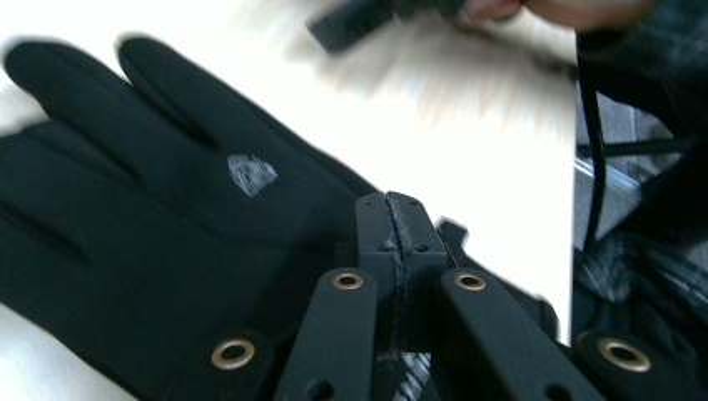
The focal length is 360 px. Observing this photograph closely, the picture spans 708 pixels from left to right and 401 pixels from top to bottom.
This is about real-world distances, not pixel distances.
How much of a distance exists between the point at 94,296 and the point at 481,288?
9.9 centimetres

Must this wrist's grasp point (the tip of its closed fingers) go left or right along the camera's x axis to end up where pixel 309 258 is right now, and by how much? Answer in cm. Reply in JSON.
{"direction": "left", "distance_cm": 2.7}

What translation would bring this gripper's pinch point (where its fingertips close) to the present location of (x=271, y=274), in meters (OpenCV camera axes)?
(-0.039, 0.019, 0.015)

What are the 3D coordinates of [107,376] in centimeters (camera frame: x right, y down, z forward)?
(-6.2, 4.4, 9.0)

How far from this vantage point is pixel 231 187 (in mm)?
147

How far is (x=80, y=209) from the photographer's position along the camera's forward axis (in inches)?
4.48

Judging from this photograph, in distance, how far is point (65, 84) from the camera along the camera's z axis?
0.458 feet

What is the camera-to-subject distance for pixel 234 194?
145 millimetres

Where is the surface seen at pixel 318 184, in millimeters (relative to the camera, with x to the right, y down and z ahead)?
(-16, -7, 164)

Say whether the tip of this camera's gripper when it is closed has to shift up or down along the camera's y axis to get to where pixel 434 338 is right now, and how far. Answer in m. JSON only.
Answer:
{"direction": "down", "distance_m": 0.023}

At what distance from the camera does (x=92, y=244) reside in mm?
108

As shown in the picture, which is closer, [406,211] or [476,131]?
[406,211]

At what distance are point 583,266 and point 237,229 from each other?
0.280m

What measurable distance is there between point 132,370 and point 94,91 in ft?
0.371

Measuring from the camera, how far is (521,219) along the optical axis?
19.4cm

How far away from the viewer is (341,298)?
6.8cm

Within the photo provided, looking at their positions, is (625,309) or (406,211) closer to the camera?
(406,211)

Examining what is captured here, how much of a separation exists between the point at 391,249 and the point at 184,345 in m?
0.063

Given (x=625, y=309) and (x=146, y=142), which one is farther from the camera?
(x=625, y=309)

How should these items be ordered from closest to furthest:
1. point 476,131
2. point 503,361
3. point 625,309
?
point 503,361 < point 476,131 < point 625,309

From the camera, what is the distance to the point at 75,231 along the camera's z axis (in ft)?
0.355

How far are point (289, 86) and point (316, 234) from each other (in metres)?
0.088

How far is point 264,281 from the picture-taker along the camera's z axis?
0.125m

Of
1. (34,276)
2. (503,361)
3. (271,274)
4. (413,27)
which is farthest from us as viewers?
(413,27)

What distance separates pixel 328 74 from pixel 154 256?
13.6cm

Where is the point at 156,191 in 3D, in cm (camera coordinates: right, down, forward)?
(-7.2, -0.3, 13.1)

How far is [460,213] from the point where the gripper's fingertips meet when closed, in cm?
8.2
